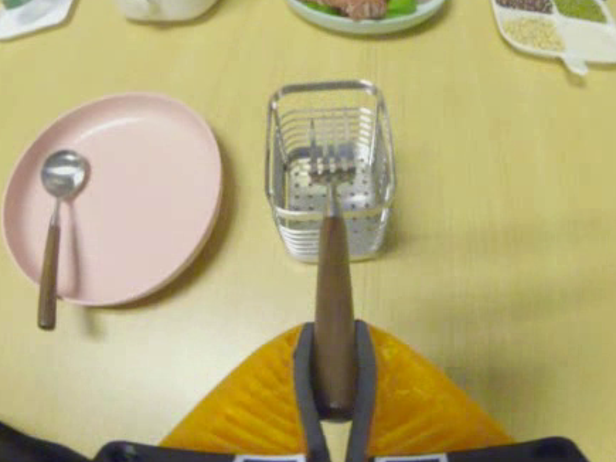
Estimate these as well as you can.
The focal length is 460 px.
Query: Need depth of the point at (279, 136) from the camera. [centimetres] Just the number.
Result: 32.7
Query: Given 56 centimeters, is the point at (585, 254) nearer the camera than that?
Result: yes
Query: distance camera the point at (387, 311)
[centimetres] Just the number.
Result: 33.3
Query: Order the point at (456, 92) and the point at (608, 326) by distance to the camera: which is closest?
Result: point at (608, 326)
Query: What's the camera's distance to the point at (459, 335), in centimetres? Just the number.
Result: 31.8
Query: The point at (387, 311) is how far from the point at (279, 136), in centimetres? Just the number.
Result: 16.5
Query: Does the point at (184, 204) fall at a range of less than 30 centimeters from the camera?
Result: no
Query: what's the real distance the point at (608, 326) to the point at (456, 92)
[centimetres] Just the number.
Result: 28.2
